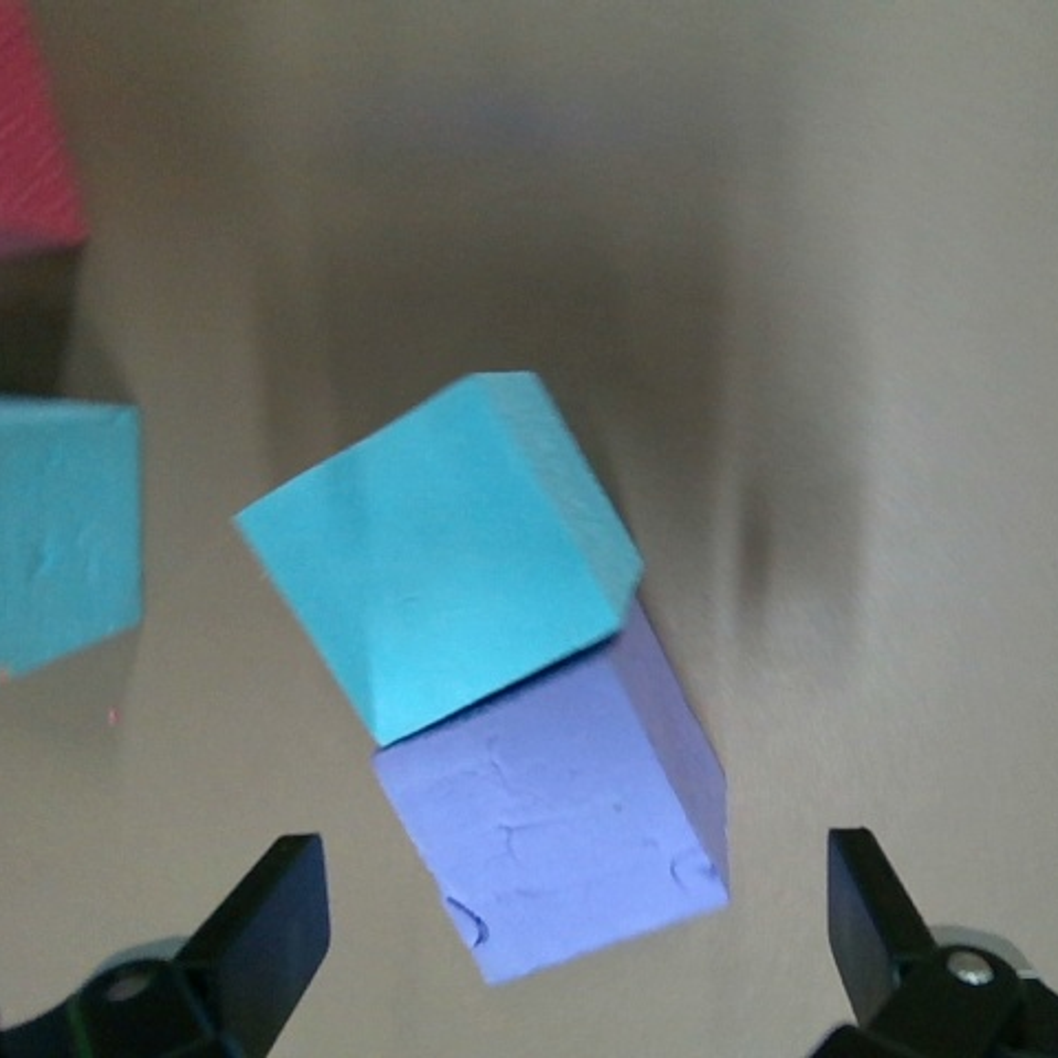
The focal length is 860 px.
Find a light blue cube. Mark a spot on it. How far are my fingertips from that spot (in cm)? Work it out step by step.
Where the fingertips would meet: at (579, 843), depth ~ 16.4 cm
Light blue cube: at (29, 479), depth ~ 19.9 cm
Forward = object depth - fingertip depth = 19.9 - 16.4 = 3.5 cm
Right of the fingertips ~ -13.2 cm
Down from the fingertips ~ -7.2 cm
Straight-line distance = sqrt(forward**2 + right**2 + down**2) = sqrt(3.5**2 + (-13.2)**2 + (-7.2)**2) = 15.4 cm
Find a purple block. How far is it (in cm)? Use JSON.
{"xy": [565, 810], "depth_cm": 18.6}
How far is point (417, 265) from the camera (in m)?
0.216
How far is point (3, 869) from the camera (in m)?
0.265
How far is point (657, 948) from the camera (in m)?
0.252
